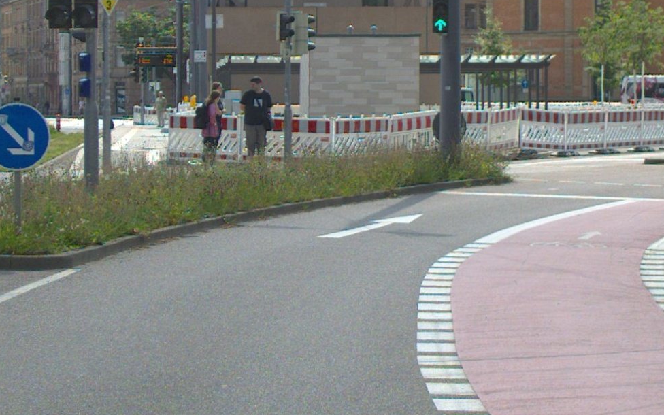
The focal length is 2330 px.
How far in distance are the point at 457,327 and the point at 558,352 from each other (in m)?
1.41

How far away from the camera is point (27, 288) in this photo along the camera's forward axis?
721 inches

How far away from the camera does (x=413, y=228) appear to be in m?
27.3

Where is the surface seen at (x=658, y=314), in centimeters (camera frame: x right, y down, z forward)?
(243, 79, 1749)

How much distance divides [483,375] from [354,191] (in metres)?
18.0

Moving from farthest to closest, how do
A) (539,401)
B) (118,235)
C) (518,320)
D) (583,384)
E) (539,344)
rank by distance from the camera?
(118,235)
(518,320)
(539,344)
(583,384)
(539,401)

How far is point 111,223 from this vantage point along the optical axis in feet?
70.6

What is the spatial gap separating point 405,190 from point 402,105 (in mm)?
23515

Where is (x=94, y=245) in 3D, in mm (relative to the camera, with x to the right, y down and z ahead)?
(-2152, 348, 21061)

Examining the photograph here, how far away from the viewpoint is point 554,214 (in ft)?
99.7

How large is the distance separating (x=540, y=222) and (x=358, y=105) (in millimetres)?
28483

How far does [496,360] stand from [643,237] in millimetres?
12362

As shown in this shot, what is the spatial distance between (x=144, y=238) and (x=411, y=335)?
24.7ft

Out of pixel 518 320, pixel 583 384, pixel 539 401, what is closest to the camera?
pixel 539 401

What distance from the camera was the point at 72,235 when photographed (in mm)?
21043

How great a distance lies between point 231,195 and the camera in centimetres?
2716

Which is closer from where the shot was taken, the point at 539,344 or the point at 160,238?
the point at 539,344

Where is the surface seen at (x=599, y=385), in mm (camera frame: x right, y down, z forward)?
(1503, 991, 13203)

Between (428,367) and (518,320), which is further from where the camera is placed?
(518,320)

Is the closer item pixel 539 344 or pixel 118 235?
pixel 539 344

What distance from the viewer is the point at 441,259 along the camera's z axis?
73.7 feet

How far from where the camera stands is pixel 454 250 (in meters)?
23.8

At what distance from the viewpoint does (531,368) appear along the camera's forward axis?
13914 mm
